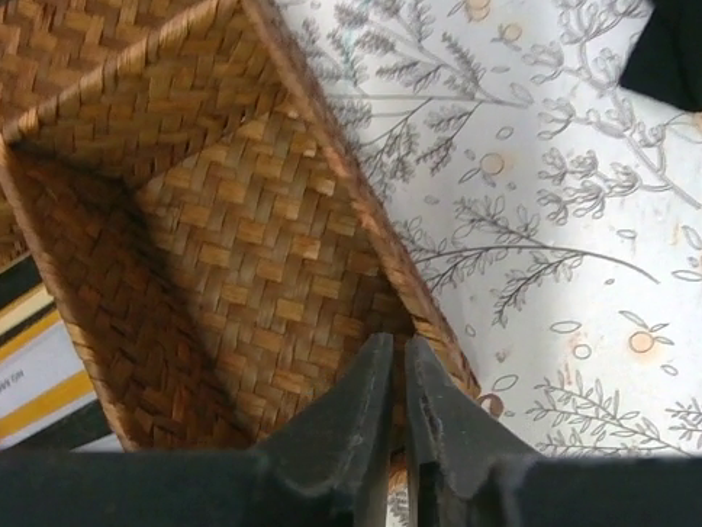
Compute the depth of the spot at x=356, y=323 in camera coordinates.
Around 25.1 centimeters
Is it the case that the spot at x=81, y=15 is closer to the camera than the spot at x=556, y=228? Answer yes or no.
No
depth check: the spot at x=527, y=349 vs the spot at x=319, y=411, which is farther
The spot at x=527, y=349
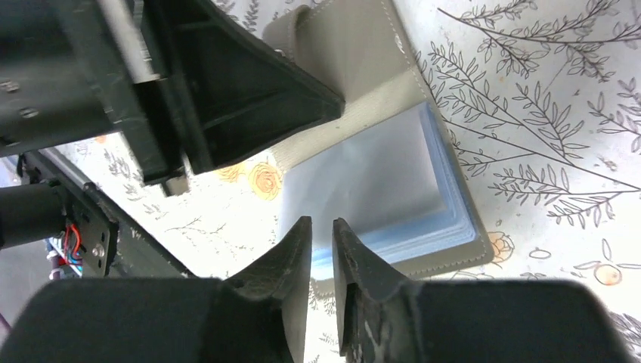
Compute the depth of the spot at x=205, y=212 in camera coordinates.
Around 26.3 centimeters
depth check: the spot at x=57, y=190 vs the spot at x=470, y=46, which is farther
The spot at x=57, y=190
